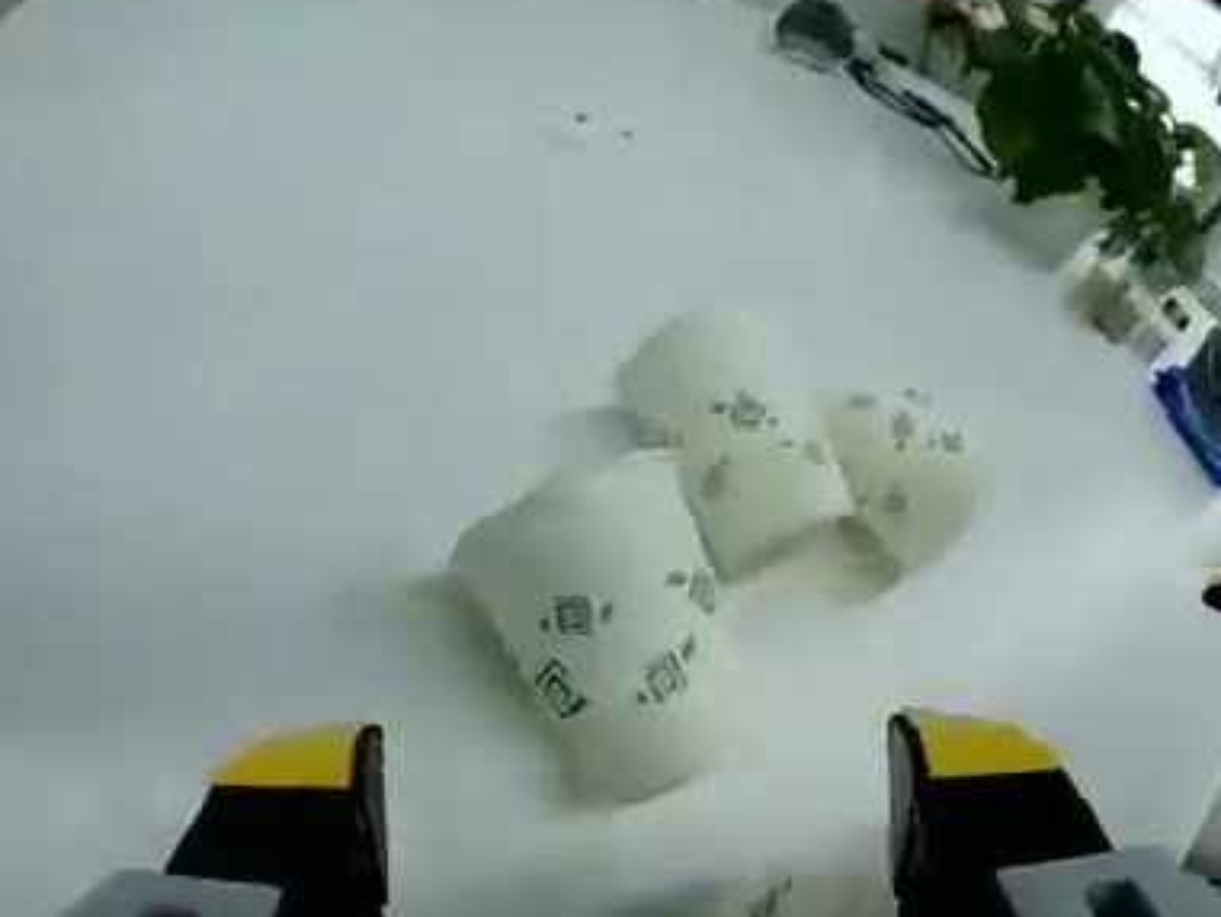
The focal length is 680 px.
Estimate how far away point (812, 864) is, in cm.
18.6
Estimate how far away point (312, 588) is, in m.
0.188
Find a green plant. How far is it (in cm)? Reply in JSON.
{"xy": [1071, 110], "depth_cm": 54.6}
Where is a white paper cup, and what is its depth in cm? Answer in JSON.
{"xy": [722, 389], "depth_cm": 22.9}
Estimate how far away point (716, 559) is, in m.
0.239
